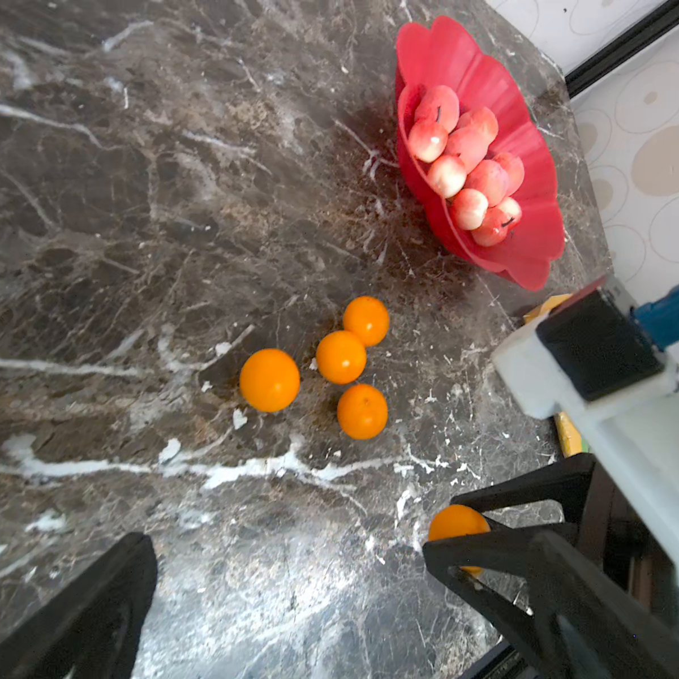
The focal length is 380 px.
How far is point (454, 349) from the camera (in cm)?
34.7
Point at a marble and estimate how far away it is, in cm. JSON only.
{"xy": [104, 196], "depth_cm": 20.2}
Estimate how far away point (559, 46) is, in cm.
66.4
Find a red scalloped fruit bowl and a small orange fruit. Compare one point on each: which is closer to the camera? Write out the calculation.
Red scalloped fruit bowl: pixel (441, 57), depth ≈ 37.1 cm
Small orange fruit: pixel (271, 373), depth ≈ 20.6 cm
Compare the depths: 20.6 < 37.1
Closer to the camera: small orange fruit
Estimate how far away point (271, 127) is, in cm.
27.7
